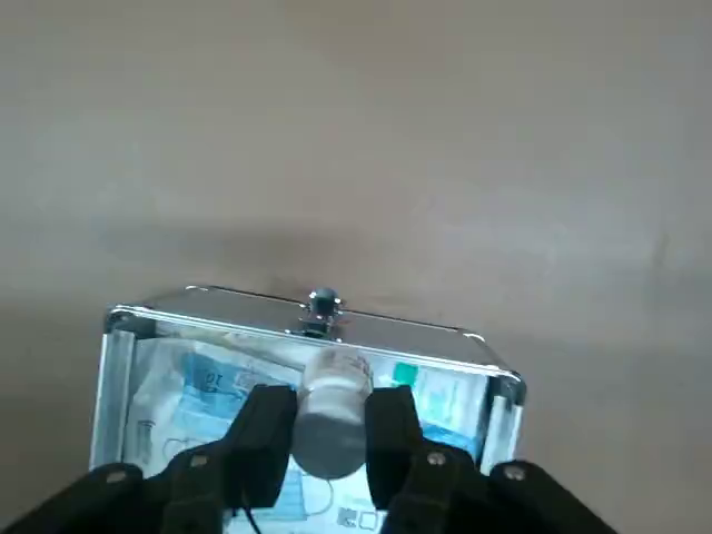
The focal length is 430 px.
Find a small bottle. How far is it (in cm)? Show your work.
Position in the image: (337, 381)
Opposite edges: (299, 409), (363, 416)
Apparent size = sqrt((363 - 299)**2 + (416 - 409)**2) = 64 px
Actual size ~ 2.0 cm
Depth = focal length * actual size / apparent size = 430 * 2.0 / 64 = 13.4 cm
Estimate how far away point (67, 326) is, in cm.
38.1
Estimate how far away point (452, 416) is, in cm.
25.9
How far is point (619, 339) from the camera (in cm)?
35.4
